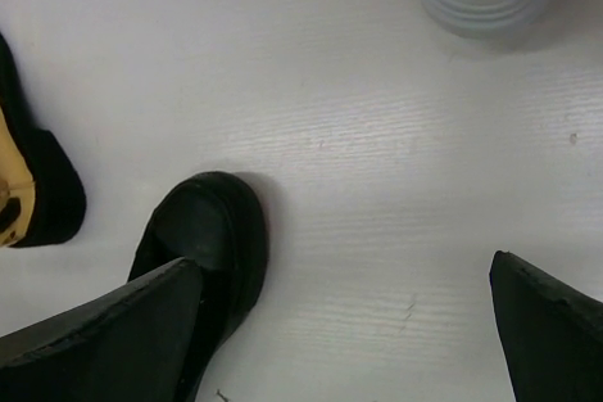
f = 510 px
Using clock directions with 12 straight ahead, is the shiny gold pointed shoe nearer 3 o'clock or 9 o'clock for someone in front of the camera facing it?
3 o'clock.
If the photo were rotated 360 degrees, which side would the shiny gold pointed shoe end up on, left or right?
Left.
